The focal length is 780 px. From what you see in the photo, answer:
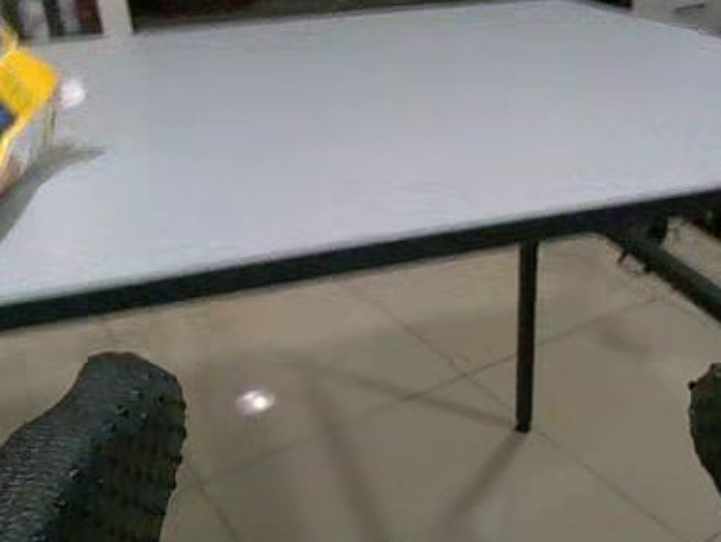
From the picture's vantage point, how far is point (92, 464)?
0.074 meters

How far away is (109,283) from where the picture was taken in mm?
365

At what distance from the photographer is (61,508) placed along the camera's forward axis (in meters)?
0.067

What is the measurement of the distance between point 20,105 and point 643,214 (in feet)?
1.204

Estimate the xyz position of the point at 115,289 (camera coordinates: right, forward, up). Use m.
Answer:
(-0.114, 0.366, -0.009)

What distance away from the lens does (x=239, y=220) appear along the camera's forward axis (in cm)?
41.9

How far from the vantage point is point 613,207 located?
0.424 meters

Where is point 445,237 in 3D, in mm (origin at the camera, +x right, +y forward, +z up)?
(44, 402, 17)

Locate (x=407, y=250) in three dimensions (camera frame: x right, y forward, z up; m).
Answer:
(0.024, 0.400, 0.010)

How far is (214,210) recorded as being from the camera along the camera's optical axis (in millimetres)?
431

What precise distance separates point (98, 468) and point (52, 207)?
40.4 cm

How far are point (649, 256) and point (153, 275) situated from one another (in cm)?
59.4

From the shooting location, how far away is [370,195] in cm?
44.0

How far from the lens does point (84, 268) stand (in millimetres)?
377

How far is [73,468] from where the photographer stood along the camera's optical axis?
71mm
